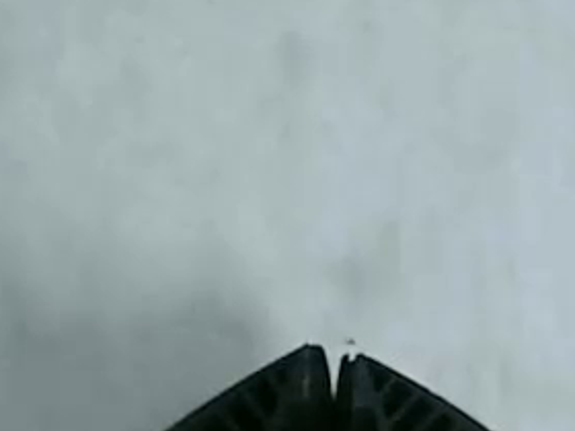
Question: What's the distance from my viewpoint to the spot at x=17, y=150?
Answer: 0.158 metres.

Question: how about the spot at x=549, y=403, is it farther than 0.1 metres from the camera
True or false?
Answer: True.

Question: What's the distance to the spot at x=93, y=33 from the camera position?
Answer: 0.162 metres.

